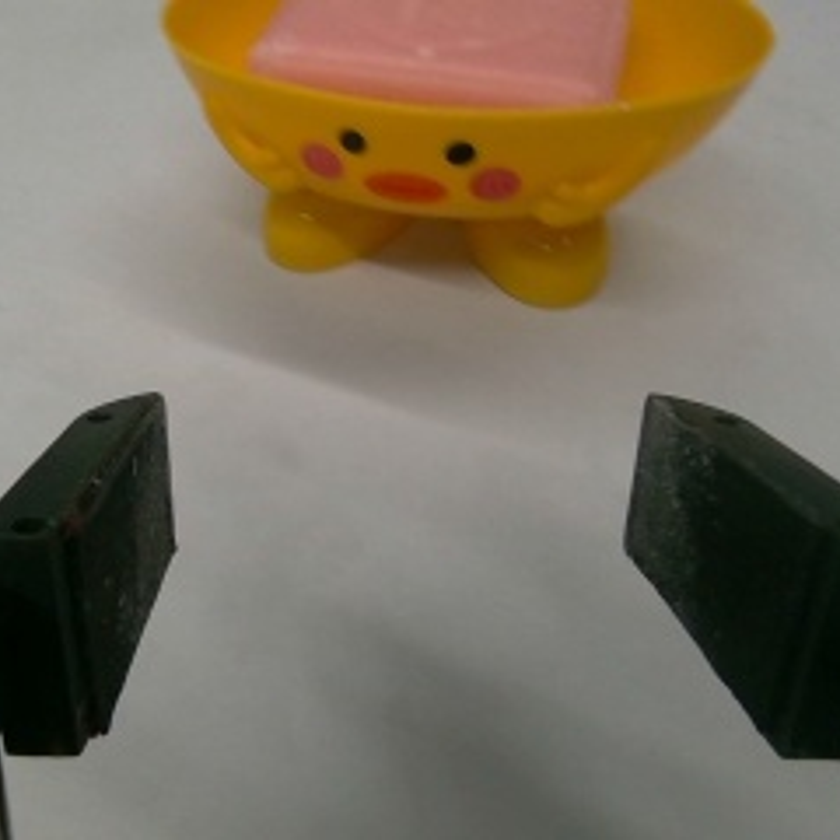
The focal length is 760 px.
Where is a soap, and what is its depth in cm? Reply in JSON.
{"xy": [484, 54], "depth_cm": 14.9}
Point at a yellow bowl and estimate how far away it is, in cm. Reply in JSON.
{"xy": [565, 159], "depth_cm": 14.1}
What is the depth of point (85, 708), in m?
0.073
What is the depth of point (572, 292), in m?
0.179
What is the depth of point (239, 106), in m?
0.154
